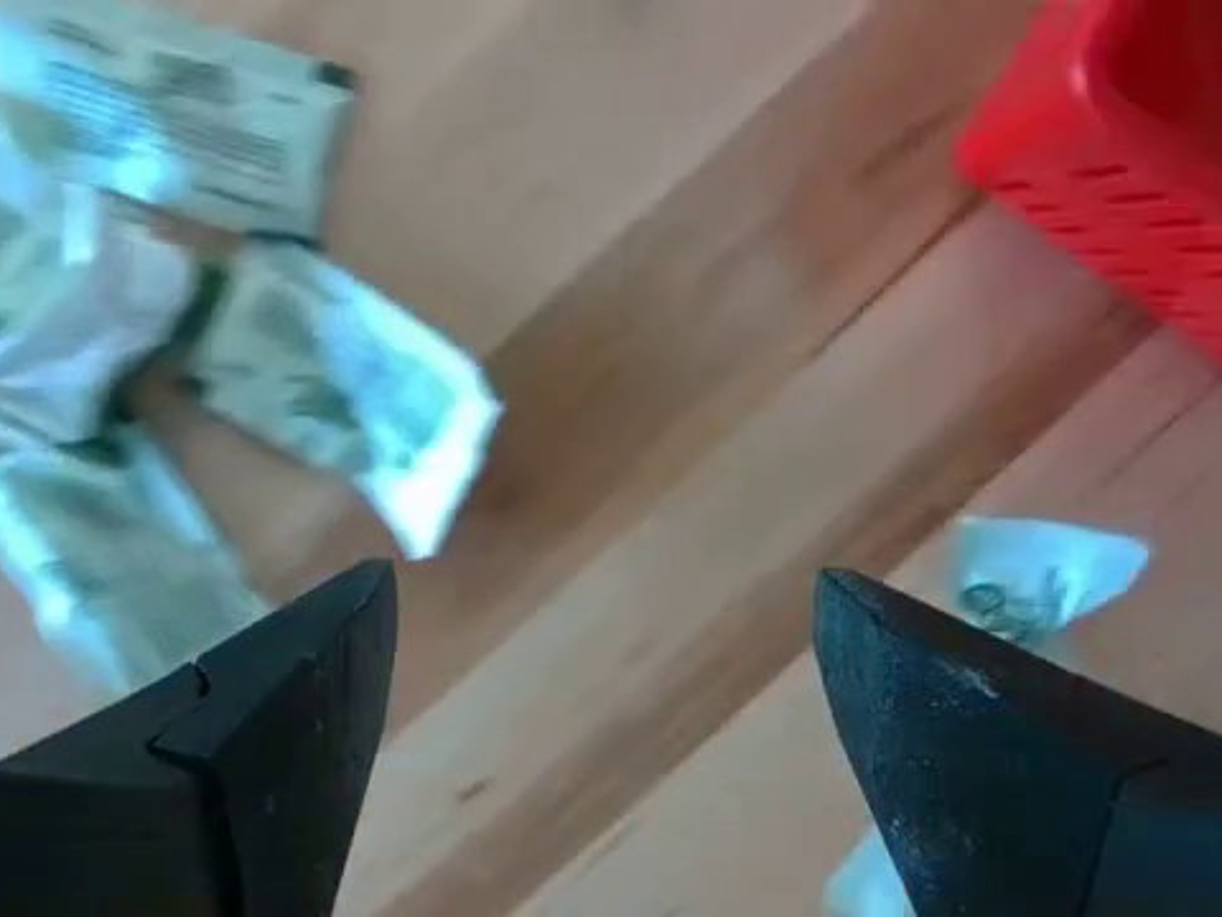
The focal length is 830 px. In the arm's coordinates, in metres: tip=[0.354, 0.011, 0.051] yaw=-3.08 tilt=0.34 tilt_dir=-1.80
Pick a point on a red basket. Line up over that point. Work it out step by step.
Red basket: at (1162, 131)
Going straight down, the gripper lands at: (567, 555)
Offset right in the picture ≈ 0.075 m
Offset up in the picture ≈ 0.065 m
Picture right, in the arm's axes = (cos(yaw), sin(yaw)) = (cos(-3.08), sin(-3.08)) = (-0.998, -0.062)
Picture up, in the arm's axes = (-sin(yaw), cos(yaw)) = (0.062, -0.998)
Move = offset right × picture right + offset up × picture up = 0.075 × (-0.998, -0.062) + 0.065 × (0.062, -0.998) = (-0.071, -0.070) m
Goal = tip + move = (0.354, 0.011) + (-0.071, -0.070) = (0.283, -0.059) m
Length of the move = √((-0.071)² + (-0.070)²) = 0.100 m
Lined up before moving (within 0.02 m)? 0.100 ≥ 0.02, so no
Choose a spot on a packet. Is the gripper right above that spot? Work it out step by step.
Packet: at (176, 113)
Going straight down, the gripper lands at: (567, 555)
Offset right in the picture ≈ -0.071 m
Offset up in the picture ≈ 0.083 m
Picture right, in the arm's axes = (cos(yaw), sin(yaw)) = (cos(-3.08), sin(-3.08)) = (-0.998, -0.062)
Picture up, in the arm's axes = (-sin(yaw), cos(yaw)) = (0.062, -0.998)
Move = offset right × picture right + offset up × picture up = -0.071 × (-0.998, -0.062) + 0.083 × (0.062, -0.998) = (0.076, -0.078) m
Goal = tip + move = (0.354, 0.011) + (0.076, -0.078) = (0.430, -0.067) m
Length of the move = √(0.076² + (-0.078)²) = 0.109 m
Lined up (within 0.02 m)? 0.109 ≥ 0.02, so no
